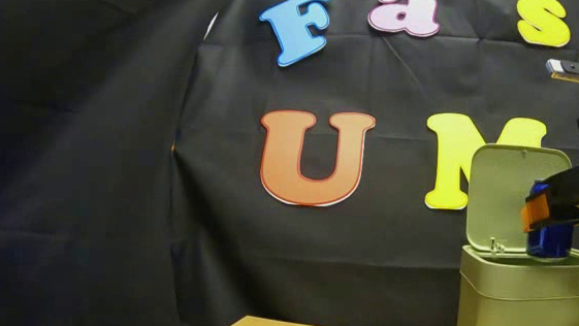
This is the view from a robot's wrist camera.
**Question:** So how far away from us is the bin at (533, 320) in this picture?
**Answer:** Roughly 23.7 centimetres.

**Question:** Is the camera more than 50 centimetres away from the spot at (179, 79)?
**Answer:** Yes

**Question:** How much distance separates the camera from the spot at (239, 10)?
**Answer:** Maybe 102.4 centimetres.

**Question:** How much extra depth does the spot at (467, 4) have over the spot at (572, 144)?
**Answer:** Close to 20.1 centimetres.

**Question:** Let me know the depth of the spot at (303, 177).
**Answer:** I'd estimate 84.3 centimetres.

